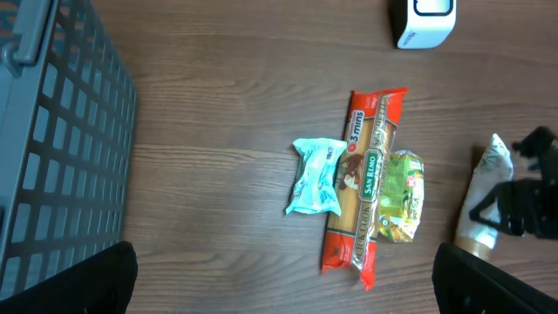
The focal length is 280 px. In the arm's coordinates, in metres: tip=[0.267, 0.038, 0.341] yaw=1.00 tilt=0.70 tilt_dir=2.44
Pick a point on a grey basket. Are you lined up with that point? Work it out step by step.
Grey basket: pixel (68, 98)
Spot straight below the gripper: (255, 234)
Gap right in the picture ≈ -0.177 m
Gap up in the picture ≈ 0.122 m
Picture right, in the arm's axes = (cos(yaw), sin(yaw)) = (cos(1.00), sin(1.00)) = (0.540, 0.841)
Picture up, in the arm's axes = (-sin(yaw), cos(yaw)) = (-0.841, 0.540)
Move = gap right × picture right + gap up × picture up = -0.177 × (0.540, 0.841) + 0.122 × (-0.841, 0.540) = (-0.198, -0.083) m
New position = tip + move = (0.267, 0.038) + (-0.198, -0.083) = (0.069, -0.045) m
Length of the move = √((-0.198)² + (-0.083)²) = 0.215 m
Lined up (within 0.02 m)? 0.215 ≥ 0.02, so no
